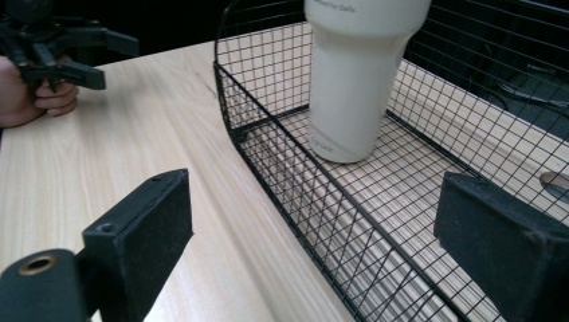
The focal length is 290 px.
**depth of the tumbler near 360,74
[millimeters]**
It's 242 mm away.

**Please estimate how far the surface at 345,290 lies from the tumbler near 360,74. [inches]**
The distance is about 6.9 in.

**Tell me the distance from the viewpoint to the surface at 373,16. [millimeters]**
Around 203 mm.

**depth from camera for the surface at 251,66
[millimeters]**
Maybe 505 mm.

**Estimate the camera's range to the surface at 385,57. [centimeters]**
Close to 23.3 cm.

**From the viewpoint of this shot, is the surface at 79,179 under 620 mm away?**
yes

